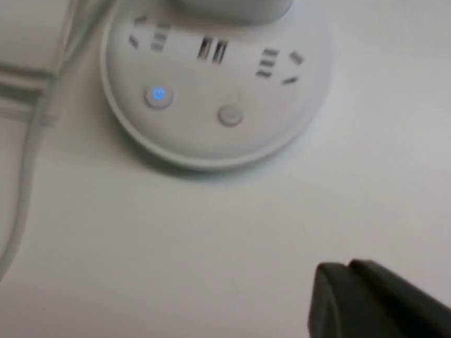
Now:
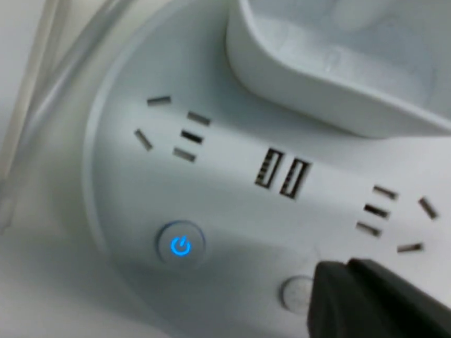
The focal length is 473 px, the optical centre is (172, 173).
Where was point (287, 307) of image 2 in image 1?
[224, 122]
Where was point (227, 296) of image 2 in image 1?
[188, 123]
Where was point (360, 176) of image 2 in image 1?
[256, 45]
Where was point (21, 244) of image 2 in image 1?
[66, 132]
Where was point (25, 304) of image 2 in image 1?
[69, 169]
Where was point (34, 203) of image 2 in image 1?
[73, 106]
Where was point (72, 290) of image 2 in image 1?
[98, 156]
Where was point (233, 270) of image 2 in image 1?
[190, 107]
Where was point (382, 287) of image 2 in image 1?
on the gripper
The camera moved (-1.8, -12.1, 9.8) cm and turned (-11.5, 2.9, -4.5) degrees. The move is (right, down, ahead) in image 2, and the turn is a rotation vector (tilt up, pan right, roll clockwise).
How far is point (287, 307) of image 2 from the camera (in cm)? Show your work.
Same point in image 1: (224, 122)
Lens distortion: small
Corrected for the turn = (224, 122) rotated by (11.5, -2.9, 4.5) degrees = (209, 27)
Disparity in y = 27 - 307 = -280 px
Pixels from centre = 27 - 173 = -146 px
Depth = (focal length · move down - pixels from centre · move ahead) / disparity = (473 · (-12.1) - (-146) · 9.8) / (-280) = (-5723.3 - (-1430.8)) / (-280) = -4292.5 / (-280) = 15.3 cm
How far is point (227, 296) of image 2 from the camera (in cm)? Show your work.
Same point in image 1: (188, 123)
Lens distortion: small
Corrected for the turn = (188, 123) rotated by (11.5, -2.9, 4.5) degrees = (172, 24)
Disparity in y = 24 - 296 = -272 px
Pixels from centre = 24 - 173 = -149 px
Depth = (focal length · move down - pixels from centre · move ahead) / disparity = (473 · (-12.1) - (-149) · 9.8) / (-272) = (-5723.3 - (-1460.2)) / (-272) = -4263.1 / (-272) = 15.7 cm
